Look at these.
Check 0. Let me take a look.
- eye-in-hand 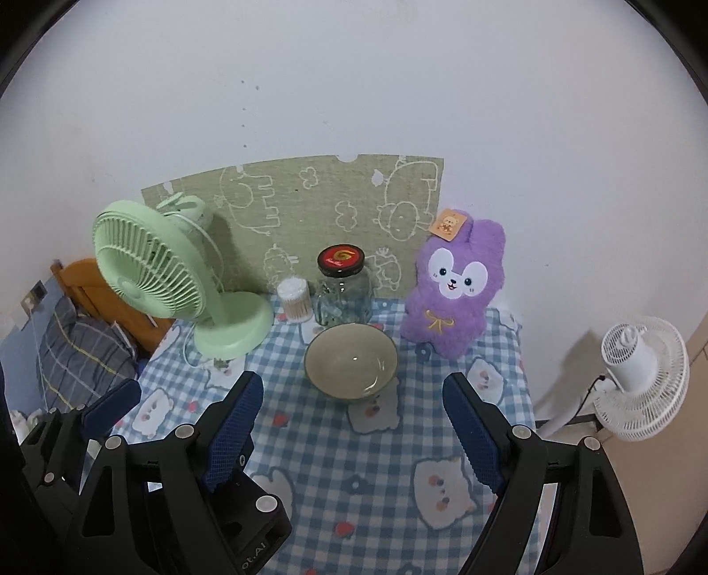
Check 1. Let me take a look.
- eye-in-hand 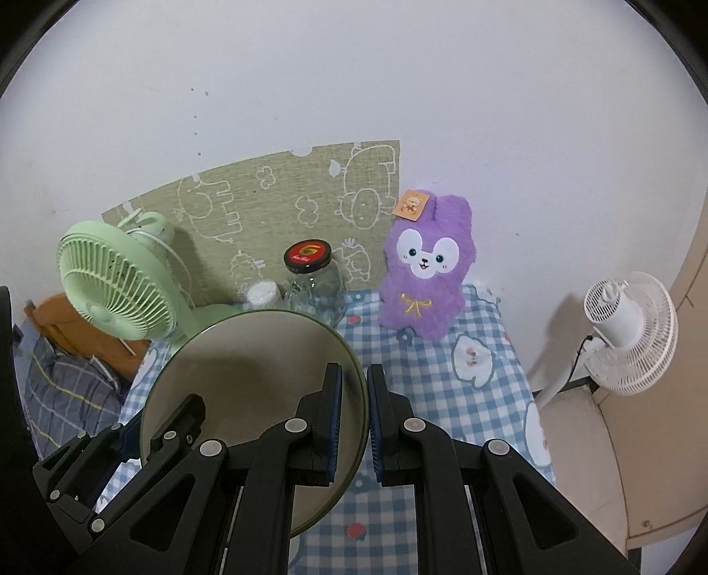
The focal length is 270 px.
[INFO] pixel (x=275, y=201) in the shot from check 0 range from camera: 423mm
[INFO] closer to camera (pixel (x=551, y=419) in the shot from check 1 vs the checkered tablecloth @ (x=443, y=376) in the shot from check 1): The checkered tablecloth @ (x=443, y=376) in the shot from check 1
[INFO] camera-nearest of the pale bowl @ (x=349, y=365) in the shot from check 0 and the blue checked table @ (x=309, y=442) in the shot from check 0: The blue checked table
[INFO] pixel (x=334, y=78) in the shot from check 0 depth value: 274mm
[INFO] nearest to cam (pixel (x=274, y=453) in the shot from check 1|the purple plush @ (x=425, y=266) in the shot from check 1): Pixel (x=274, y=453) in the shot from check 1
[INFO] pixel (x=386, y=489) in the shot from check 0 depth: 282mm
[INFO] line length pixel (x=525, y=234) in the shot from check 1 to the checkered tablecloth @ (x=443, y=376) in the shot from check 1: 313mm
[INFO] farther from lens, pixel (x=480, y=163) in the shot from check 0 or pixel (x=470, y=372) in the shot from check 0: Pixel (x=470, y=372) in the shot from check 0
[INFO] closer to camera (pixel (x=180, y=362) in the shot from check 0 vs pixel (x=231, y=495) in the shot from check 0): Pixel (x=231, y=495) in the shot from check 0
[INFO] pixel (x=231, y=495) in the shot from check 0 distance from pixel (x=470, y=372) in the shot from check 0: 404mm
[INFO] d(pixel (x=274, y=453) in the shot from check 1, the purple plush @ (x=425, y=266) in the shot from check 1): 340mm
